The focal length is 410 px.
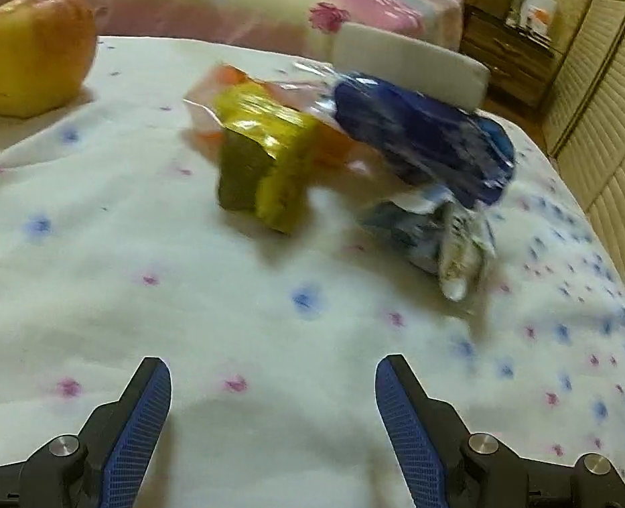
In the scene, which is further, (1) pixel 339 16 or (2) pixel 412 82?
(1) pixel 339 16

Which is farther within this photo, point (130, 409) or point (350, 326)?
point (350, 326)

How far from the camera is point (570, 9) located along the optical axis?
1.825 meters

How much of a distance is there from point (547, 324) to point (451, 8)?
1472mm

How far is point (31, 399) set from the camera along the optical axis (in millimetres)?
109

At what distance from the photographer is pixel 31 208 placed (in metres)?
0.161

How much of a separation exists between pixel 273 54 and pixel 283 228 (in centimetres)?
23.8

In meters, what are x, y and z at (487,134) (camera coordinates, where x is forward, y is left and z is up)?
(0.189, -0.089, 0.059)

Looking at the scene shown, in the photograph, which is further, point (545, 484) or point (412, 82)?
point (412, 82)

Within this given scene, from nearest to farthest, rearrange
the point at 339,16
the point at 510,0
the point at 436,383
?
1. the point at 436,383
2. the point at 339,16
3. the point at 510,0

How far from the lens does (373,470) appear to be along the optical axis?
128 mm

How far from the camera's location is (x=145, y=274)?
0.157 m

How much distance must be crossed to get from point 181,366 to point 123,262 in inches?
2.11

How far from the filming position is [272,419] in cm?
13.2

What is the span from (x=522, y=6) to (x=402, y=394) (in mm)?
2622

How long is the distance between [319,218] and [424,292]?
6.4 cm

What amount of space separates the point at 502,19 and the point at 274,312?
2504 millimetres

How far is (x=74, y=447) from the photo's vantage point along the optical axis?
6.8 centimetres

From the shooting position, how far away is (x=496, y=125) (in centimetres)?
19.4

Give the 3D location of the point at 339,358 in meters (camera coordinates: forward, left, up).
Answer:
(0.156, -0.011, -0.040)

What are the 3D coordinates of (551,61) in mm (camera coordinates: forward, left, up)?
(1859, -1366, 1065)

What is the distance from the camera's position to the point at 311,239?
0.198m

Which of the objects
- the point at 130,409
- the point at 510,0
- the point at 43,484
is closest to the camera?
the point at 43,484
